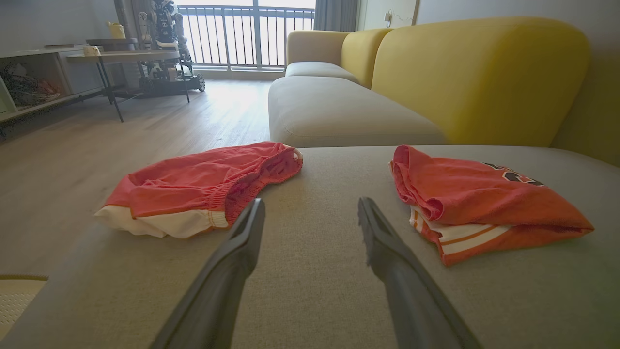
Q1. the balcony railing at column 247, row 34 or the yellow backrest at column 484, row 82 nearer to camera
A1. The yellow backrest

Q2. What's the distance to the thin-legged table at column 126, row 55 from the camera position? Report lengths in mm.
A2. 1729 mm

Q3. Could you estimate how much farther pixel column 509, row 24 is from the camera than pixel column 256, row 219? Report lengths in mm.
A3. 537 mm

